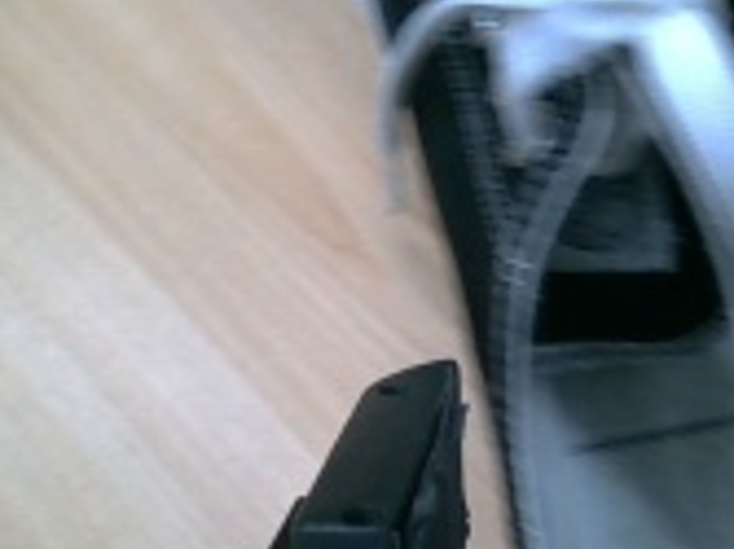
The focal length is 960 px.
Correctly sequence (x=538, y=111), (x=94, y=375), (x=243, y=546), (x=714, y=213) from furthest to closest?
(x=94, y=375) → (x=243, y=546) → (x=538, y=111) → (x=714, y=213)

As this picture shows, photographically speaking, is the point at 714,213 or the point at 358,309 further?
the point at 358,309

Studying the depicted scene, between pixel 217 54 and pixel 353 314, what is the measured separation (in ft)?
0.250

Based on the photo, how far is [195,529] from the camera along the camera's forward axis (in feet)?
0.717

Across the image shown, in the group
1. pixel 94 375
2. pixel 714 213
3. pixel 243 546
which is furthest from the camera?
pixel 94 375

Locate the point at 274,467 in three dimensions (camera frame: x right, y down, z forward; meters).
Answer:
(-0.020, 0.043, 0.216)

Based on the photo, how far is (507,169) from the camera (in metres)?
0.149

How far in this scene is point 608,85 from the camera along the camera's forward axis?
13.6 centimetres

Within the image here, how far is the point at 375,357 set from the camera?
0.214 m

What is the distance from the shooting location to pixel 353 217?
0.225m

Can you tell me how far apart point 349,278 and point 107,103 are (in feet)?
0.264

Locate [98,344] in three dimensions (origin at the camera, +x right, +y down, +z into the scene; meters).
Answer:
(-0.061, 0.017, 0.239)

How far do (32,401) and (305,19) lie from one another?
0.111 m

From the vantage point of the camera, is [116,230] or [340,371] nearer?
[340,371]

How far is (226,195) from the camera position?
9.38 inches

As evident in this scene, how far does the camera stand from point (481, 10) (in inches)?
6.10

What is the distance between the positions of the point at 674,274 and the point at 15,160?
6.99 inches

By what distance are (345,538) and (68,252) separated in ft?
0.630

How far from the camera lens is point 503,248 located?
0.481 feet

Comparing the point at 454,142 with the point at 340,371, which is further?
the point at 340,371

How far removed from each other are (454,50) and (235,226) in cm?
9.1

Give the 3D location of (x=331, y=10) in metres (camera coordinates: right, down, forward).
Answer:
(-0.007, -0.063, 0.243)

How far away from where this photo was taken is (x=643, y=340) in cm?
15.3
